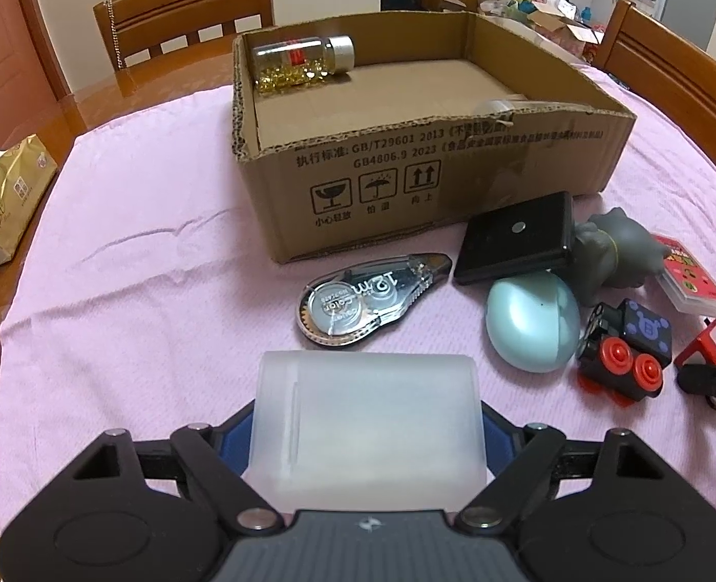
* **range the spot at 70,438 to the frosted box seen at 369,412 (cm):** 17.0
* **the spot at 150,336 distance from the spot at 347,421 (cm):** 13.4
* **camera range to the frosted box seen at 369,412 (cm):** 11.9
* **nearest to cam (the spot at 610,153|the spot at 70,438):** spot at 70,438
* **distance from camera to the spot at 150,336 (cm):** 18.9
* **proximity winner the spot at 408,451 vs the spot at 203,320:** spot at 408,451
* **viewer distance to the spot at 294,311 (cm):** 19.6
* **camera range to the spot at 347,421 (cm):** 11.7
